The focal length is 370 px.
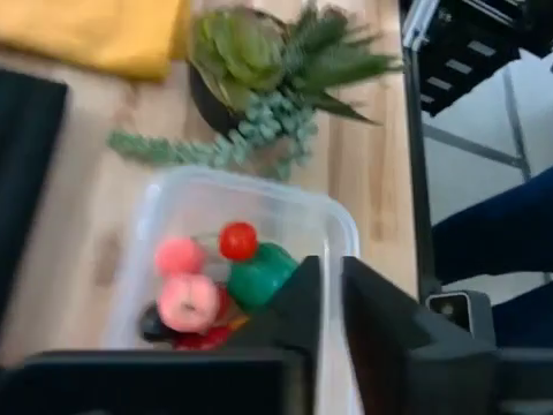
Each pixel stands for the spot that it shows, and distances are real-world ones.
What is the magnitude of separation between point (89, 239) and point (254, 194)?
0.383ft

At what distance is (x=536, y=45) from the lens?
557mm

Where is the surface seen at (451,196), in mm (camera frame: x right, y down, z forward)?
(815, -52, 1686)

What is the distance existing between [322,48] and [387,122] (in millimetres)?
165

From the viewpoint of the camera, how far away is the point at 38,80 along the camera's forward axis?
0.25m

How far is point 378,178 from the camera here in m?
0.35

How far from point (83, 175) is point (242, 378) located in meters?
0.26

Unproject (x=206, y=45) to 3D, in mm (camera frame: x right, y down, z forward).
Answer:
(-44, -102, 239)

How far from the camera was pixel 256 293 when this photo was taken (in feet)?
0.75

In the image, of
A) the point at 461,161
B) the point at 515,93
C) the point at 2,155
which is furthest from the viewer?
the point at 515,93

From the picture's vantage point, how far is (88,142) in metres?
0.27

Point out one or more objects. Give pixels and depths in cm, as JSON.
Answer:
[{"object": "tiny red berry", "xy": [239, 240], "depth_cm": 22.6}]

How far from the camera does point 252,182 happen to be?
20.6cm

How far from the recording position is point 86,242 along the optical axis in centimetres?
24.4

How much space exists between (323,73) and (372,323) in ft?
0.65

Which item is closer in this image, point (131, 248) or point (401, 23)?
point (131, 248)

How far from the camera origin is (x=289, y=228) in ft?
0.97

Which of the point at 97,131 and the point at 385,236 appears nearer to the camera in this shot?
the point at 97,131
